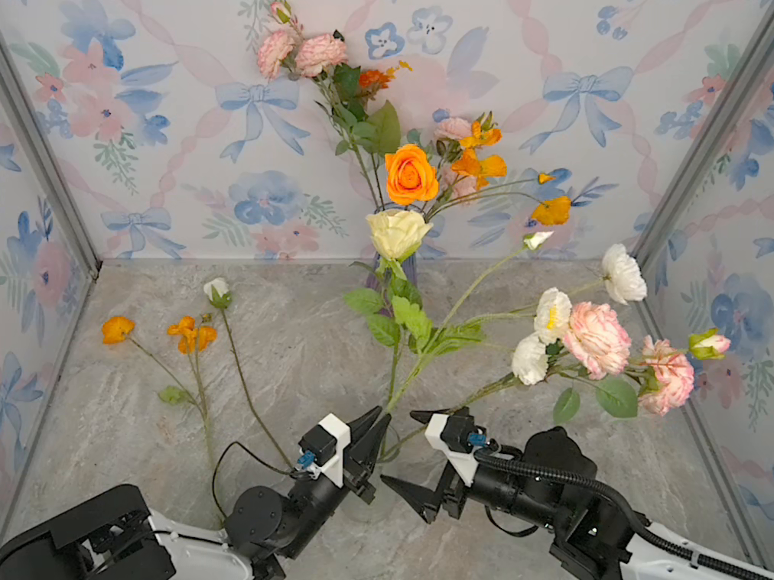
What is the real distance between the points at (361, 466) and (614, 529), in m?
0.28
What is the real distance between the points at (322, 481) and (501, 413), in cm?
46.1
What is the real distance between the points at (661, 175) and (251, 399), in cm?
89.1
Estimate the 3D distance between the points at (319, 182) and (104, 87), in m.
0.41
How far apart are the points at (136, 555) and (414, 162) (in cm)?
54.1
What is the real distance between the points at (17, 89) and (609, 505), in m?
1.05
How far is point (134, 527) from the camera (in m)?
0.51
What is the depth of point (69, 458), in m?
0.95
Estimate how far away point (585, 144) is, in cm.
105.4
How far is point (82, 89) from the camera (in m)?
0.97
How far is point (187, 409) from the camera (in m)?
1.01
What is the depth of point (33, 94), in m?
0.97
